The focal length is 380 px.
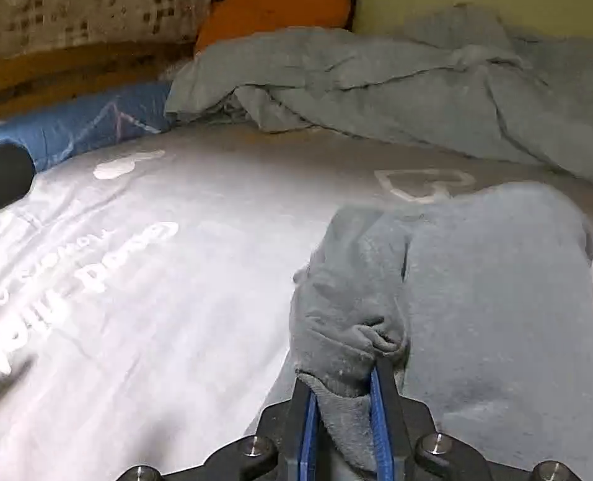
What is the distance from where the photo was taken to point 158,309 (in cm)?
21.4

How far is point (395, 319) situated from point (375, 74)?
0.632 m

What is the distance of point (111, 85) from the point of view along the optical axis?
3.133 ft

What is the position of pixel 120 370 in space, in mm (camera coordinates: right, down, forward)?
(-91, 63, 170)

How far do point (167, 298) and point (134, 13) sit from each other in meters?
0.985

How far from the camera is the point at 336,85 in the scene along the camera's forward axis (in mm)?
679

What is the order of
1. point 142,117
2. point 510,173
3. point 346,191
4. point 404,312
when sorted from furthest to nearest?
point 142,117 > point 510,173 > point 346,191 > point 404,312

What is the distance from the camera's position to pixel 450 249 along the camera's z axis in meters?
0.141

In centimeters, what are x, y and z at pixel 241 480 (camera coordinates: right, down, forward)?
(-1.2, 4.7, 6.4)

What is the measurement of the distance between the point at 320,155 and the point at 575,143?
36.0 centimetres

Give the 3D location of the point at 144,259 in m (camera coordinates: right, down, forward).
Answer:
(-0.113, 0.012, 0.267)

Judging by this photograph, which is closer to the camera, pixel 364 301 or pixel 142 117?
pixel 364 301

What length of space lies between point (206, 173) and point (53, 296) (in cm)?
25.3

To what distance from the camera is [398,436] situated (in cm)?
7.5

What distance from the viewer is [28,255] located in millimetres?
282

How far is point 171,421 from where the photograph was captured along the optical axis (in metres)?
0.144

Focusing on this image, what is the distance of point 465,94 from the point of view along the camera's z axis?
0.530 meters

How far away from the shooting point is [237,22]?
3.053 feet

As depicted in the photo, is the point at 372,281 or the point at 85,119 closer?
the point at 372,281

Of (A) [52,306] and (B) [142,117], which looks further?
(B) [142,117]

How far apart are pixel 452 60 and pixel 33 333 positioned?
2.292 ft

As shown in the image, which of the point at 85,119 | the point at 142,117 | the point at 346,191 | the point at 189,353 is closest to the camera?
the point at 189,353

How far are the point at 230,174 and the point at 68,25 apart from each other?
2.609 feet
